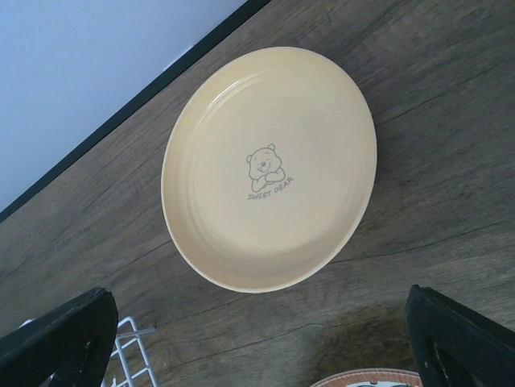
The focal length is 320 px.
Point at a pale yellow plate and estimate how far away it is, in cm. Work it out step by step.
Pixel: (270, 165)
Edges: (222, 285), (315, 53)
Apparent size = √((315 − 222)² + (285 − 53)²) = 250 px
True size ≈ 19.3 cm
Distance from the camera = focal length × true size ÷ apparent size = 320 × 19.3 ÷ 250 = 24.7 cm
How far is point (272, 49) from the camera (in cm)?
25.9
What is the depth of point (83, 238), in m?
0.41
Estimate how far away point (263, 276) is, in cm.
24.2
